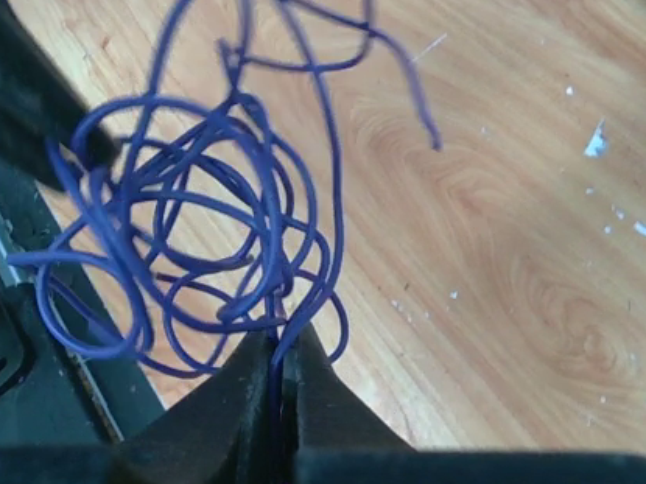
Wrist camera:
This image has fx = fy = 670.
**Question:** How far into the scene is the spot at pixel (413, 72), counting from the camera?
a) 164 millimeters
b) 83 millimeters
c) 646 millimeters
d) 326 millimeters
**Answer:** d

**Question:** If I'm looking through this camera, how far away is the spot at pixel (607, 95)?
a) 156 millimeters
b) 46 millimeters
c) 85 millimeters
d) 286 millimeters
**Answer:** d

**Question:** What's the z-distance of the spot at pixel (455, 81) from the camera?
a) 316 millimeters
b) 566 millimeters
**Answer:** a

**Question:** Which of the spot at pixel (35, 187) and the spot at pixel (628, 358) is the camera farther from?
a) the spot at pixel (35, 187)
b) the spot at pixel (628, 358)
**Answer:** a

**Question:** From the camera, how far is the spot at pixel (203, 2)?
a) 394 millimeters
b) 213 millimeters
**Answer:** a

**Question:** How far does the camera sit from the spot at pixel (58, 176)?
a) 106 millimeters
b) 374 millimeters
c) 199 millimeters
d) 56 millimeters
**Answer:** a

**Question:** Measure the spot at pixel (413, 72) to the spot at pixel (607, 95), straight line.
a) 27 millimeters
b) 89 millimeters
c) 40 millimeters
d) 60 millimeters
**Answer:** b

